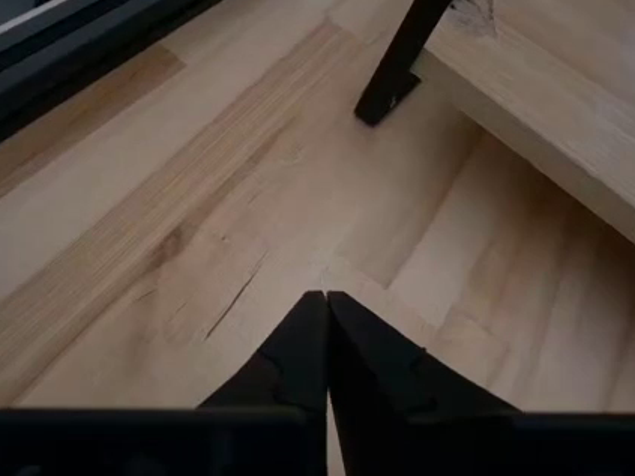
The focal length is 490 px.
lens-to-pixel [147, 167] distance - 17 centimeters
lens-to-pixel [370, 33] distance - 23 centimeters
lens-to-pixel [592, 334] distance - 19 centimeters
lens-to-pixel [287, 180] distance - 18 centimeters
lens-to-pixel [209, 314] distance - 15 centimeters
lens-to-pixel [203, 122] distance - 18 centimeters
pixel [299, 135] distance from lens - 19 centimeters
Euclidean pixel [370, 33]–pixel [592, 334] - 16 centimeters
